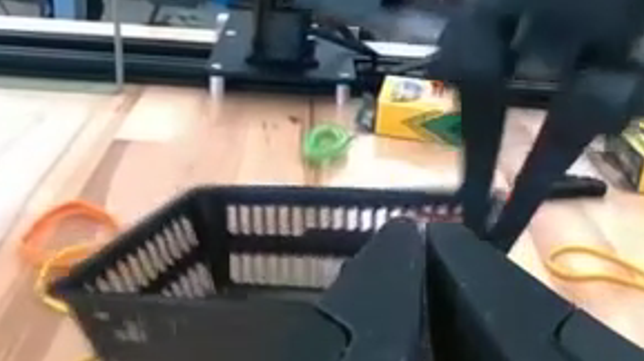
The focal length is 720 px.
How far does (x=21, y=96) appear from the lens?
1.912 feet

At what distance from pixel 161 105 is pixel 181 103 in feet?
0.055

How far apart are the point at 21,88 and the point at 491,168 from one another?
46.4 cm

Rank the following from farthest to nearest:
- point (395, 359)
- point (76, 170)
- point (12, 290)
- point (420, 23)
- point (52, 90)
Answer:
point (52, 90)
point (76, 170)
point (12, 290)
point (420, 23)
point (395, 359)

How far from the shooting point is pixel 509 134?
579 millimetres

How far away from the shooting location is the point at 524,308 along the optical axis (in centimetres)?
7.5

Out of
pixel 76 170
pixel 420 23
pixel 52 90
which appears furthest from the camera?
pixel 52 90

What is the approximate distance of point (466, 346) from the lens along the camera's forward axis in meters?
0.080

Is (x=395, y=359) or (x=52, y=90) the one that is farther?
(x=52, y=90)

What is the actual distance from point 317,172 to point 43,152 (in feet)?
0.606

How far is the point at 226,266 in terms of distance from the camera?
1.212ft

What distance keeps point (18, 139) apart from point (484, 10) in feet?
1.250

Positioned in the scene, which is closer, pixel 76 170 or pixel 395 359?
pixel 395 359

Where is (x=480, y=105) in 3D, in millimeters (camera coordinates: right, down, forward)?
(55, -26, 248)

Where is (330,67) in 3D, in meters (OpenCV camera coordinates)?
(0.008, -0.099, 0.630)

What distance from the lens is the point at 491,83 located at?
0.788ft

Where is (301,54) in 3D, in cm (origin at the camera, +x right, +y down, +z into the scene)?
(-1.7, -11.1, 62.8)

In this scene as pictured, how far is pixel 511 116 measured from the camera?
2.021 ft

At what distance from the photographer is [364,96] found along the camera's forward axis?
62.0 centimetres

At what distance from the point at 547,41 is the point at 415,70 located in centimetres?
40.3

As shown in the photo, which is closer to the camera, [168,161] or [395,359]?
[395,359]

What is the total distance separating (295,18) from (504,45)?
39.3 cm

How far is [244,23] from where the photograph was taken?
2.335ft
